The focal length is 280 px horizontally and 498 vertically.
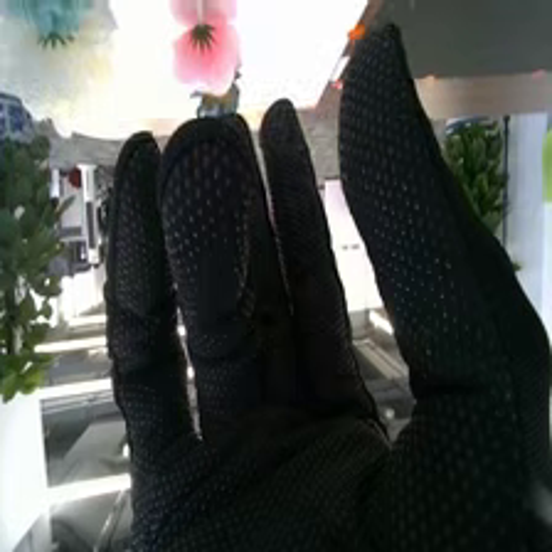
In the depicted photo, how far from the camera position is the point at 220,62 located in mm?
203

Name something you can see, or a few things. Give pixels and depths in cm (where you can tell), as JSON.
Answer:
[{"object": "pink flower", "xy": [208, 52], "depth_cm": 19.9}, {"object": "teal flower", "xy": [52, 16]}]

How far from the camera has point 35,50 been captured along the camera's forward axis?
18.7 centimetres

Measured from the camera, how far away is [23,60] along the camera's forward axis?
0.19 m

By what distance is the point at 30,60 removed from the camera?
0.621ft

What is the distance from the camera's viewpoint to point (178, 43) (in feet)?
0.65

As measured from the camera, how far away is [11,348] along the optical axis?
2363 mm

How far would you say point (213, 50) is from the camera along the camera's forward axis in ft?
0.66
